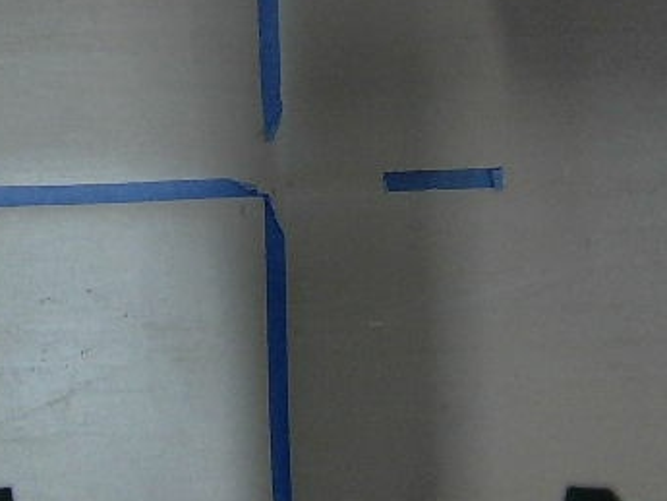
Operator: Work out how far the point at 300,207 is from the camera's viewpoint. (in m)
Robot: 0.455 m
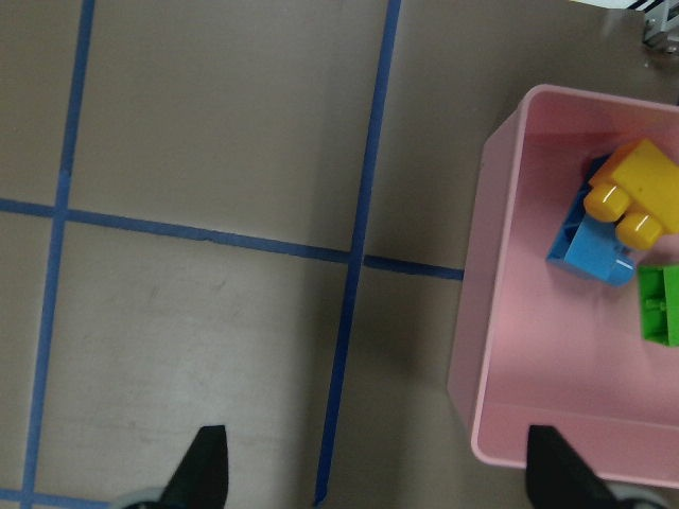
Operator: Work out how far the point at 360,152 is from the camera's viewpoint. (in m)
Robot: 0.401 m
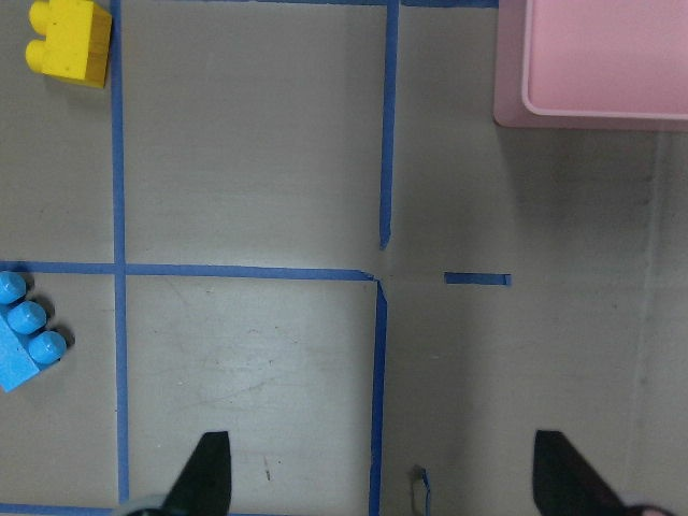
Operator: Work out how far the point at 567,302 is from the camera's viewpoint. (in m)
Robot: 0.453 m
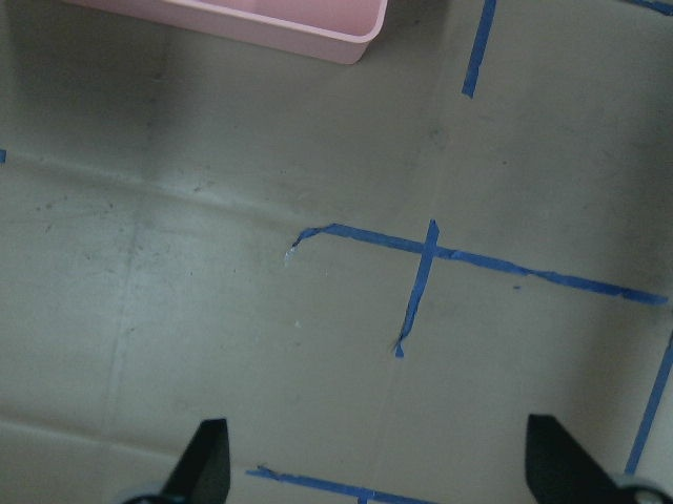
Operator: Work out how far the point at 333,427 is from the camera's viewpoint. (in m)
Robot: 0.451 m
